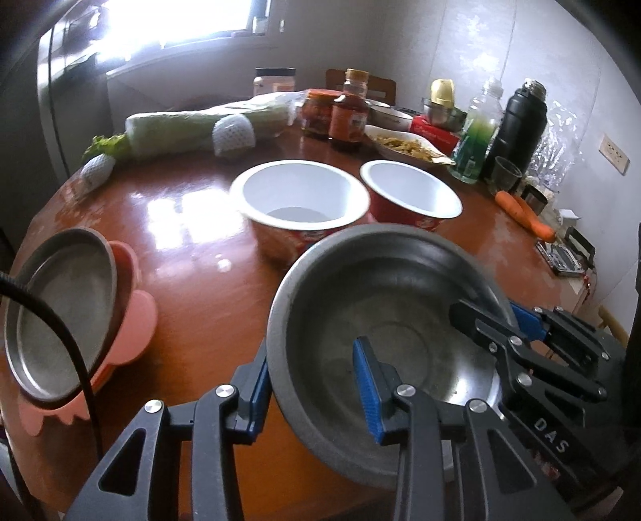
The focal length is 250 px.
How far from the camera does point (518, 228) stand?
0.330 m

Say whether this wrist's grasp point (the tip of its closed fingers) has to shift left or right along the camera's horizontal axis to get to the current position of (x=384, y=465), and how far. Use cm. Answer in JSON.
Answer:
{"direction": "right", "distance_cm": 2.7}

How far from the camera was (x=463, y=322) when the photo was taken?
13.1cm

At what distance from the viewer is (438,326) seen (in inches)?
6.07

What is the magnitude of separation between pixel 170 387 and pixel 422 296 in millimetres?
180

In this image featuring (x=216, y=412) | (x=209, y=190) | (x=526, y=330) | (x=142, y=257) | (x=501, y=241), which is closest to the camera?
(x=216, y=412)

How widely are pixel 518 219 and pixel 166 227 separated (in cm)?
54.4

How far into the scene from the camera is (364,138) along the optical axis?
40.5 centimetres

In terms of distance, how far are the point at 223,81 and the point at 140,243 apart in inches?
49.30

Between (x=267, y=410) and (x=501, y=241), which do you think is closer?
(x=267, y=410)

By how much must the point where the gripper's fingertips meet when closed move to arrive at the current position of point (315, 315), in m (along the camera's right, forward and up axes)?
(-0.001, 0.005, 0.016)

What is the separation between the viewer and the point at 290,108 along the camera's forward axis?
336 millimetres

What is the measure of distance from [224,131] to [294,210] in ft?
0.577

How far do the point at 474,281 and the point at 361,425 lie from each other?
114 mm

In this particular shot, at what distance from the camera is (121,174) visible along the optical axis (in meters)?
0.286

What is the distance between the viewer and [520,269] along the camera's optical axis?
0.837 feet

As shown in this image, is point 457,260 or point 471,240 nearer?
point 457,260

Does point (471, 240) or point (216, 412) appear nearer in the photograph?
point (216, 412)

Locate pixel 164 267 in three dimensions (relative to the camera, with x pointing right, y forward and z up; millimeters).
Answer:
(-135, 186, 11)

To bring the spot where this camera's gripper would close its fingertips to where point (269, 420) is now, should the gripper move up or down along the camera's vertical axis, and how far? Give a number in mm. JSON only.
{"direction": "down", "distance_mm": 48}

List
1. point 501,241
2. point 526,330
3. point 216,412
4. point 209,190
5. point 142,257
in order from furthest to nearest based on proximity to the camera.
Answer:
point 501,241
point 209,190
point 142,257
point 526,330
point 216,412

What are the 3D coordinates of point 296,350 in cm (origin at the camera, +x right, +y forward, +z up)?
(-1.1, 11.5, -3.3)

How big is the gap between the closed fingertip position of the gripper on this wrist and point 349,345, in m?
0.025

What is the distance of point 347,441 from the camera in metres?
0.097

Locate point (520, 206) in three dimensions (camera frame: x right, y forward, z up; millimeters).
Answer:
(377, 329, 138)

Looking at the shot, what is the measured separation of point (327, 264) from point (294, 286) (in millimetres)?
27

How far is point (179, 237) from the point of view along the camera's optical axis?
0.211 metres
